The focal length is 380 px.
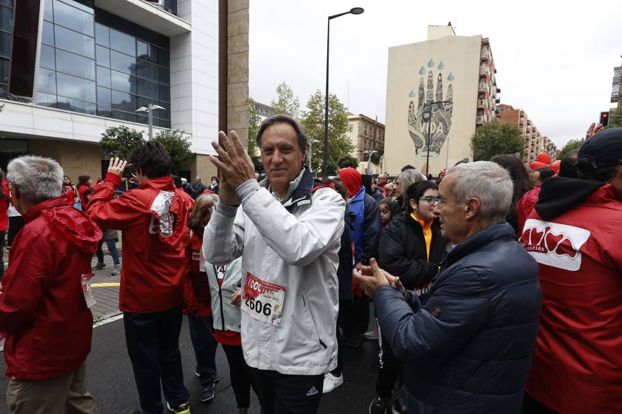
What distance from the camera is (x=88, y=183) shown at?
9.33 metres

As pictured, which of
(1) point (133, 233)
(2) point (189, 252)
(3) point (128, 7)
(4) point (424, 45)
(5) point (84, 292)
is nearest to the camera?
(5) point (84, 292)

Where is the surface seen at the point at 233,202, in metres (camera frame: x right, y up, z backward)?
(-0.36, 0.02, -1.75)

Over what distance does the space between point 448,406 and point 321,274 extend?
0.73 meters

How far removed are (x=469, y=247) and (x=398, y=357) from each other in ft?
1.70

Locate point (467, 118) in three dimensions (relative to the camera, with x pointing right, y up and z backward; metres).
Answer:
(22.64, 12.85, -57.01)

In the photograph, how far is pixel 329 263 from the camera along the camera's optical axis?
1840 mm

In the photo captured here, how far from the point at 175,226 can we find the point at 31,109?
2191 centimetres

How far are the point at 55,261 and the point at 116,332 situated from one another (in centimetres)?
330

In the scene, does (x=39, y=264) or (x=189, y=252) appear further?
(x=189, y=252)

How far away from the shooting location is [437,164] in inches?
2316

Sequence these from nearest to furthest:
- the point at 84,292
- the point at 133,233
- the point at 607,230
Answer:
the point at 607,230 < the point at 84,292 < the point at 133,233

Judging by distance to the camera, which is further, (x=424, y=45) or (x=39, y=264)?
(x=424, y=45)

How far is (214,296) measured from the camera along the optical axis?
2.76 meters

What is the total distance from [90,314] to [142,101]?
2808 cm

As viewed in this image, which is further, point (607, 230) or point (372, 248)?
point (372, 248)

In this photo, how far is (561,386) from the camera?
1.75 metres

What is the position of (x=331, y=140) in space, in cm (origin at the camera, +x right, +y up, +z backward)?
(217, 717, -4158)

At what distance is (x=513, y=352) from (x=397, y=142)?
61.6 meters

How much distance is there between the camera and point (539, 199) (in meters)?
1.99

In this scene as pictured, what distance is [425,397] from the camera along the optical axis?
4.92ft

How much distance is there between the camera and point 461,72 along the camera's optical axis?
187ft

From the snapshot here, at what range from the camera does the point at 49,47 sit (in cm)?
2036
